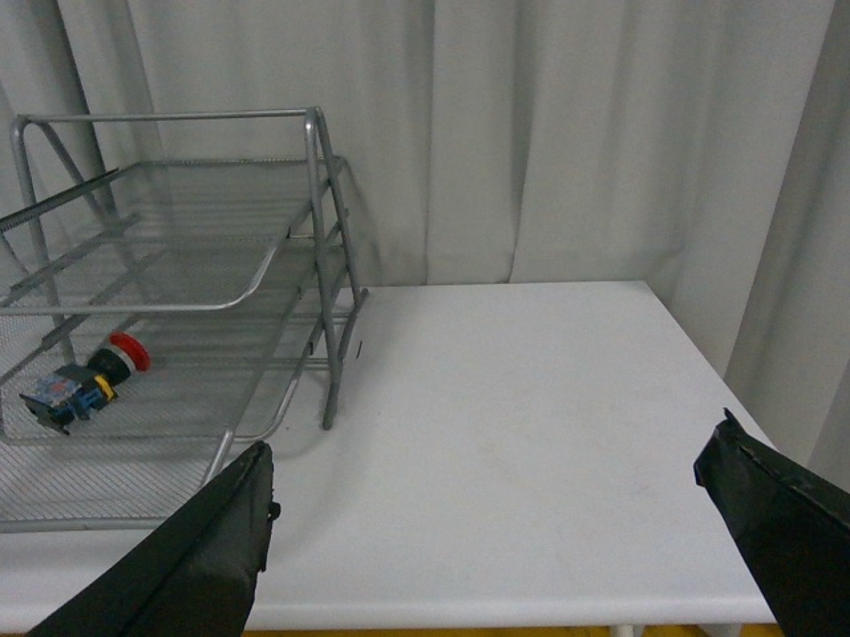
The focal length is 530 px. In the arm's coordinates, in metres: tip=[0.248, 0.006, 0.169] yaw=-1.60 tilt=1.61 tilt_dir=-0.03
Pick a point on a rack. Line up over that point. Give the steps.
Rack: at (319, 239)
Spot straight below the gripper: below the picture
Gap right in the picture ≈ -0.111 m
Gap up in the picture ≈ 0.404 m
Picture right, in the arm's axes = (cos(yaw), sin(yaw)) = (cos(-1.60), sin(-1.60)) = (-0.029, -1.000)
Picture up, in the arm's axes = (-sin(yaw), cos(yaw)) = (1.000, -0.029)
Move = gap right * picture right + gap up * picture up = -0.111 * (-0.029, -1.000) + 0.404 * (1.000, -0.029) = (0.407, 0.099) m
Target = tip + move = (0.248, 0.006) + (0.407, 0.099) = (0.655, 0.105) m
Distance to move = sqrt(0.407^2 + 0.099^2) = 0.419 m
Lined up before the move (within 0.02 m)? 0.419 >= 0.02, so no
